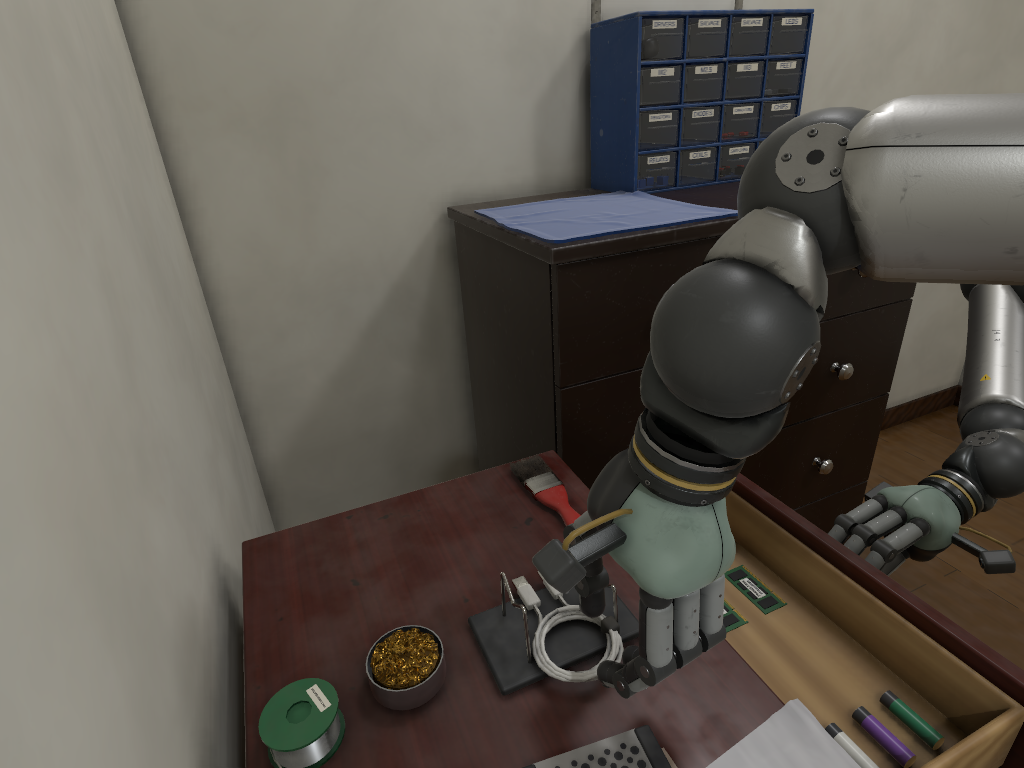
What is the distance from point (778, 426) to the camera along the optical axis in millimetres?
277

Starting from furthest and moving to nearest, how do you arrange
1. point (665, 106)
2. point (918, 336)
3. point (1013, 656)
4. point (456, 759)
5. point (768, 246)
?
point (918, 336) > point (1013, 656) > point (665, 106) > point (456, 759) > point (768, 246)

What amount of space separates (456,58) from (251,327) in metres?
0.622

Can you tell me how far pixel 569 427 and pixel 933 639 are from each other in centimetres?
50.7

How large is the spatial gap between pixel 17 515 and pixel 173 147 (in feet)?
2.921

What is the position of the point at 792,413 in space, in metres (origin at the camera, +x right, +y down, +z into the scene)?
(0.537, 0.057, 1.115)

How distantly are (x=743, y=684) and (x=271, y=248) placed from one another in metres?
0.986

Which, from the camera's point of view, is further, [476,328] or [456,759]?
[476,328]

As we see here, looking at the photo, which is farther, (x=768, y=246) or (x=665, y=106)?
(x=665, y=106)

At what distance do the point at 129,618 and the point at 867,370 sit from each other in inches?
49.28

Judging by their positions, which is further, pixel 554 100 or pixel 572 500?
pixel 554 100

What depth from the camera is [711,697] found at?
0.433m

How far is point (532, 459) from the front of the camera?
715 mm

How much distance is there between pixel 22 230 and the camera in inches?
12.54

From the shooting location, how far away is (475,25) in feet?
3.443

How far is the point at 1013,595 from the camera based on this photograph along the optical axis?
138.2 cm

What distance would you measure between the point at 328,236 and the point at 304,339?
0.675 ft

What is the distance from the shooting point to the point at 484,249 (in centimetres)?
103.1

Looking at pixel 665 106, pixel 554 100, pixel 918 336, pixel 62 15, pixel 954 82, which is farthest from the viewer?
pixel 918 336

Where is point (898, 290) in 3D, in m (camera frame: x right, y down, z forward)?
(0.732, -0.177, 1.103)

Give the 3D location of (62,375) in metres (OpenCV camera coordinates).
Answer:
(-0.250, -0.005, 0.324)

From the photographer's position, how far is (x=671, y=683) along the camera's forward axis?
445mm

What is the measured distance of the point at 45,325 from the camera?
1.043ft
